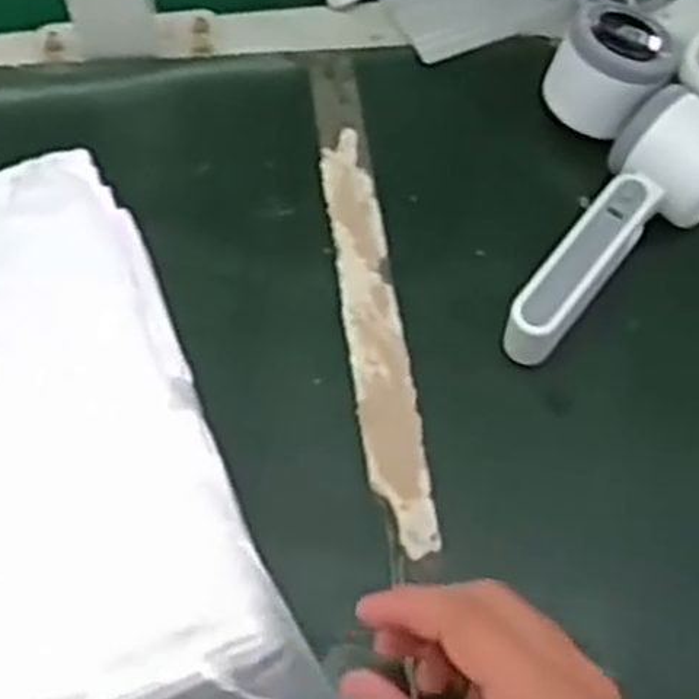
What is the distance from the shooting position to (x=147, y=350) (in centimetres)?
48.7

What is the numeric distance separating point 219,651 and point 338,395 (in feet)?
0.45

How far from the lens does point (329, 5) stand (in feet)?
2.04

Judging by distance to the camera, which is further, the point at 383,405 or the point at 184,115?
the point at 184,115

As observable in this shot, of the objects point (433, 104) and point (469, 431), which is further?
point (433, 104)

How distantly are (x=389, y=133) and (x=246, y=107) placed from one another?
80mm

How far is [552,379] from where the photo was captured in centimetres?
52.1

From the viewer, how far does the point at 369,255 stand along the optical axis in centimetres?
55.2

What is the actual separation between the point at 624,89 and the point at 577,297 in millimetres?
121

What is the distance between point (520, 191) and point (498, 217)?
0.74 inches

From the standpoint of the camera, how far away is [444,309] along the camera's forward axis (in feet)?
1.77

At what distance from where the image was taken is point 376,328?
0.53 metres

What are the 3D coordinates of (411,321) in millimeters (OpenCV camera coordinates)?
(31, -15, 539)

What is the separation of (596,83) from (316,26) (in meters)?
0.17

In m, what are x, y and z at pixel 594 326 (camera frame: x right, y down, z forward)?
(0.121, -0.012, 0.531)

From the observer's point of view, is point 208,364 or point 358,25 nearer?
point 208,364

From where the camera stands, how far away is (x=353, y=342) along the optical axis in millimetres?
530

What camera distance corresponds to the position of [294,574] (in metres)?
0.48

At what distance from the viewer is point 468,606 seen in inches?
15.05

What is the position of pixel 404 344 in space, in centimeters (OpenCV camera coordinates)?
(2.7, -0.4, 53.2)

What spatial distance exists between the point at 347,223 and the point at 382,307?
0.05 metres
